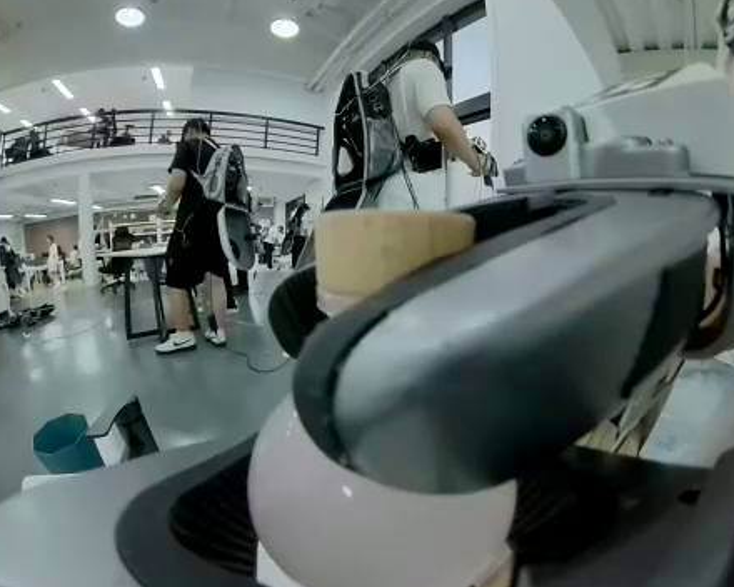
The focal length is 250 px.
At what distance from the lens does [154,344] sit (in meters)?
1.772

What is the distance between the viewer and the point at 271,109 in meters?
5.203

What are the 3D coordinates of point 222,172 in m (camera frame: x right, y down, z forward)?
(-0.925, -0.783, 1.433)

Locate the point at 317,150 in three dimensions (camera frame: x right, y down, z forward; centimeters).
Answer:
(-127.9, -367.9, 602.8)

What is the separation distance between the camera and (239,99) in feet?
15.660

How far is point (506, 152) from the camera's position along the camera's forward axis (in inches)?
90.05

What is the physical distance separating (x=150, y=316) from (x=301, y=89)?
6.241m

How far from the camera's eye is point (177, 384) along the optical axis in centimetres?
131.0

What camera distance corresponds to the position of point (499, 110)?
2241 millimetres

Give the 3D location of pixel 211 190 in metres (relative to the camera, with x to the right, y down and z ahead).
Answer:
(-1.001, -0.667, 1.437)

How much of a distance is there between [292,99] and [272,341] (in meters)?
6.307

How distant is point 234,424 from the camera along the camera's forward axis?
41.72 inches

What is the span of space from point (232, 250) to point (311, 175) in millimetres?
5153

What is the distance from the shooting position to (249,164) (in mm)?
5138

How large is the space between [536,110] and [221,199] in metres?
2.926

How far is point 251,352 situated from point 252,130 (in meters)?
5.661

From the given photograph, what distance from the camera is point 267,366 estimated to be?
164.1cm
